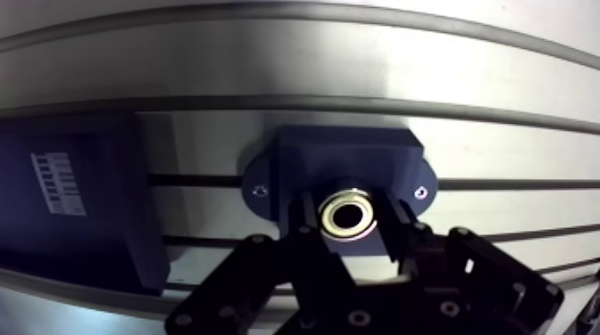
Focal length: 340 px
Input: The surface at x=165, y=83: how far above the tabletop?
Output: About 0 centimeters.
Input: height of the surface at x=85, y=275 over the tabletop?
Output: About 2 centimeters.
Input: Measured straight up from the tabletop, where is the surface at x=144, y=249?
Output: About 3 centimeters.
